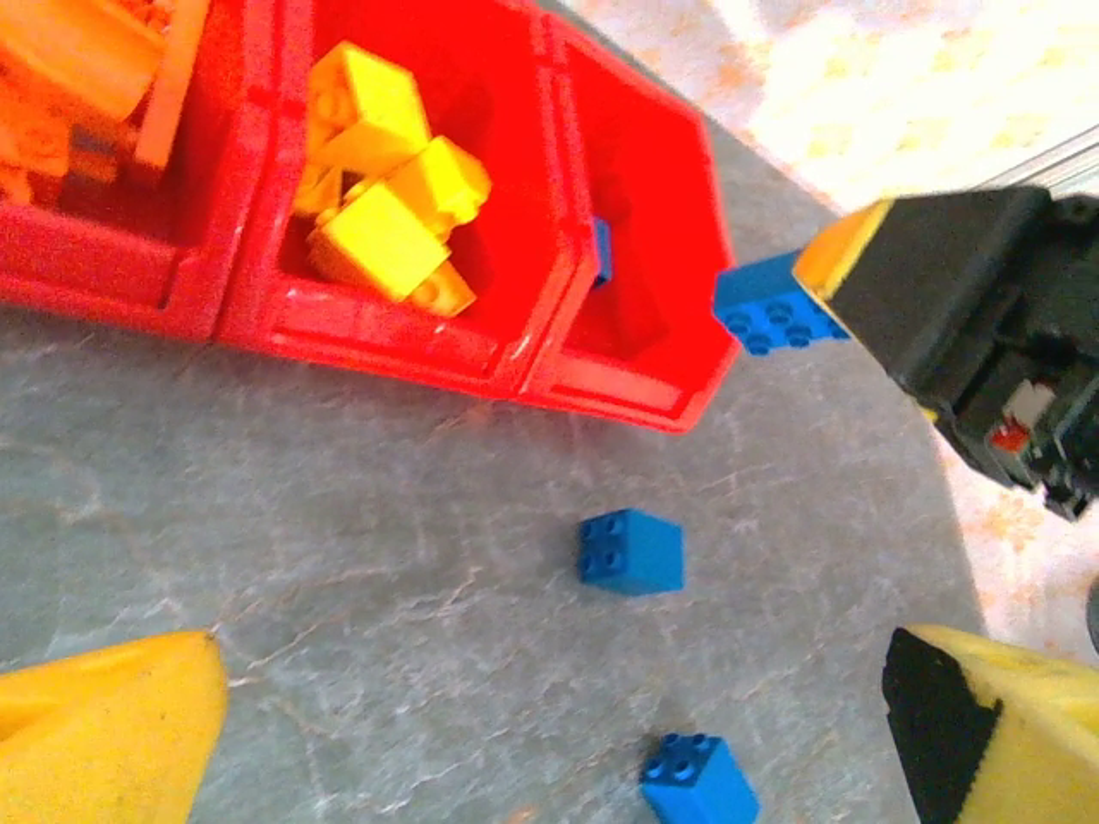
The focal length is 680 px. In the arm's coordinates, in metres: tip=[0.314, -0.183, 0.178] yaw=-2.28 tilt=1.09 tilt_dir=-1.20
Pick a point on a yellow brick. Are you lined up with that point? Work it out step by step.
Yellow brick: pixel (375, 244)
Where the gripper would land if lowered vertically: (194, 704)
Gap right in the image ≈ 0.018 m
Gap up in the image ≈ 0.158 m
Image right, in the arm's axes = (cos(yaw), sin(yaw)) = (cos(-2.28), sin(-2.28)) = (-0.651, -0.759)
Image up, in the arm's axes = (-sin(yaw), cos(yaw)) = (0.759, -0.651)
Move = gap right × image right + gap up × image up = 0.018 × (-0.651, -0.759) + 0.158 × (0.759, -0.651) = (0.108, -0.117) m
New position = tip + move = (0.314, -0.183) + (0.108, -0.117) = (0.422, -0.300) m
Length of the move = √(0.108² + (-0.117)²) = 0.159 m
Lined up (within 0.02 m)? 0.159 ≥ 0.02, so no
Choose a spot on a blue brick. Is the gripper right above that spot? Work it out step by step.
Blue brick: pixel (692, 781)
Where the gripper would land if lowered vertically: (194, 704)
Gap right in the image ≈ 0.198 m
Gap up in the image ≈ -0.026 m
Image right, in the arm's axes = (cos(yaw), sin(yaw)) = (cos(-2.28), sin(-2.28)) = (-0.651, -0.759)
Image up, in the arm's axes = (-sin(yaw), cos(yaw)) = (0.759, -0.651)
Move = gap right × image right + gap up × image up = 0.198 × (-0.651, -0.759) + (-0.026) × (0.759, -0.651) = (-0.149, -0.133) m
New position = tip + move = (0.314, -0.183) + (-0.149, -0.133) = (0.165, -0.316) m
Length of the move = √((-0.149)² + (-0.133)²) = 0.200 m
Lined up (within 0.02 m)? 0.200 ≥ 0.02, so no
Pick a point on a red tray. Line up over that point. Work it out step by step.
Red tray: pixel (127, 256)
Where the gripper would land if lowered vertically: (194, 704)
Gap right in the image ≈ -0.055 m
Gap up in the image ≈ 0.116 m
Image right, in the arm's axes = (cos(yaw), sin(yaw)) = (cos(-2.28), sin(-2.28)) = (-0.651, -0.759)
Image up, in the arm's axes = (-sin(yaw), cos(yaw)) = (0.759, -0.651)
Move = gap right × image right + gap up × image up = -0.055 × (-0.651, -0.759) + 0.116 × (0.759, -0.651) = (0.124, -0.034) m
New position = tip + move = (0.314, -0.183) + (0.124, -0.034) = (0.438, -0.217) m
Length of the move = √(0.124² + (-0.034)²) = 0.129 m
Already lined up (within 0.02 m)? 0.129 ≥ 0.02, so no
